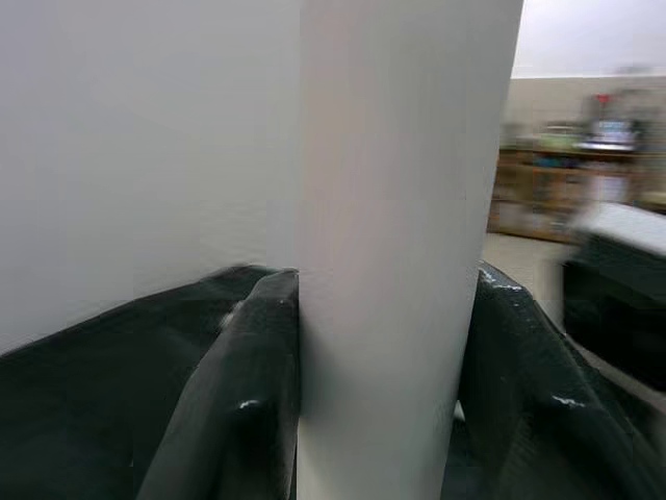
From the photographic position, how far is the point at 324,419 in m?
0.078

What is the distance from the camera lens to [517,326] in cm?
6.5

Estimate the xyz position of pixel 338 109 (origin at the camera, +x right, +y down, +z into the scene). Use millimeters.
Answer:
(0, -20, 62)

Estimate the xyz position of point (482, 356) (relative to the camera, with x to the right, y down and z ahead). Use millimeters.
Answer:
(24, 18, 71)

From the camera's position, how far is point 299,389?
0.076m

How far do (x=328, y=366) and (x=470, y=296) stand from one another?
27 mm

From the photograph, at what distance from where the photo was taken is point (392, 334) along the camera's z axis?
2.67 inches

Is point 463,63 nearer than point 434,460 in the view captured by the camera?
Yes

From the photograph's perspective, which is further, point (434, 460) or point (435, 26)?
point (434, 460)

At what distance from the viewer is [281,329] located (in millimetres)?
67

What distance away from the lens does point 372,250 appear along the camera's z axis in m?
0.065

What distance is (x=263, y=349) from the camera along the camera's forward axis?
62mm

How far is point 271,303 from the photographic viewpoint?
73mm

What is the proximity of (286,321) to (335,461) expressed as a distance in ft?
0.101

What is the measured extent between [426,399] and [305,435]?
0.025 m

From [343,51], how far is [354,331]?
4.2 cm

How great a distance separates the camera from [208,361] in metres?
0.061

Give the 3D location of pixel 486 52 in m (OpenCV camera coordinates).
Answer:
(0.021, -0.028, 0.060)

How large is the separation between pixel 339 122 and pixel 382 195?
1.2 cm
